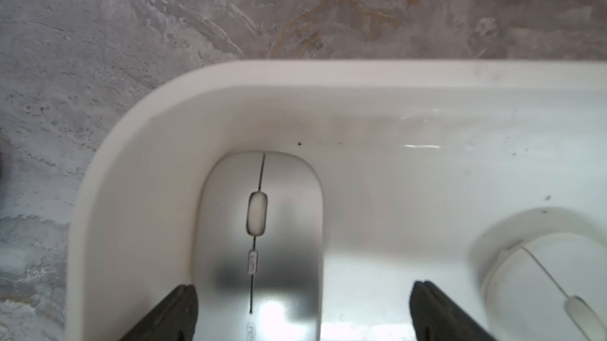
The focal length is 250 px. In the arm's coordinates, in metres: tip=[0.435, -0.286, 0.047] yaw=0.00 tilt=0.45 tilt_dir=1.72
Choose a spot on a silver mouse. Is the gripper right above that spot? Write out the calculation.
Silver mouse: at (259, 231)
Spot straight below the gripper: (305, 282)
Offset right in the picture ≈ -0.019 m
Offset up in the picture ≈ 0.019 m
Picture right, in the arm's axes = (cos(yaw), sin(yaw)) = (cos(0.00), sin(0.00)) = (1.000, 0.000)
Picture up, in the arm's axes = (-sin(yaw), cos(yaw)) = (0.000, 1.000)
Move = offset right × picture right + offset up × picture up = -0.019 × (1.000, 0.000) + 0.019 × (0.000, 1.000) = (-0.019, 0.019) m
New position = tip + move = (0.435, -0.286) + (-0.019, 0.019) = (0.416, -0.267) m
Distance to move = √((-0.019)² + 0.019²) = 0.027 m
Lined up (within 0.02 m)? 0.027 ≥ 0.02, so no
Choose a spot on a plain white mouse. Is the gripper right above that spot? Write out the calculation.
Plain white mouse: at (574, 313)
Spot straight below the gripper: (305, 282)
Offset right in the picture ≈ 0.100 m
Offset up in the picture ≈ -0.007 m
Picture right, in the arm's axes = (cos(yaw), sin(yaw)) = (cos(0.00), sin(0.00)) = (1.000, 0.000)
Picture up, in the arm's axes = (-sin(yaw), cos(yaw)) = (0.000, 1.000)
Move = offset right × picture right + offset up × picture up = 0.100 × (1.000, 0.000) + (-0.007) × (0.000, 1.000) = (0.100, -0.007) m
New position = tip + move = (0.435, -0.286) + (0.100, -0.007) = (0.535, -0.293) m
Distance to move = √(0.100² + (-0.007)²) = 0.100 m
Lined up (within 0.02 m)? 0.100 ≥ 0.02, so no
